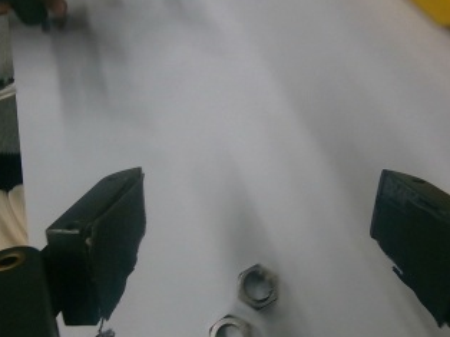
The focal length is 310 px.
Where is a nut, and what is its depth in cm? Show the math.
Pixel: (258, 280)
Edges: (240, 286), (277, 286)
Apparent size = 277 − 240 = 37 px
Physical size ≈ 1.9 cm
Depth = focal length × physical size ÷ apparent size = 310 × 1.9 ÷ 37 = 15.9 cm
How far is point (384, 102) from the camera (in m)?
0.210
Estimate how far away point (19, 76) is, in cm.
27.1
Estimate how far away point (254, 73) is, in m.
0.236
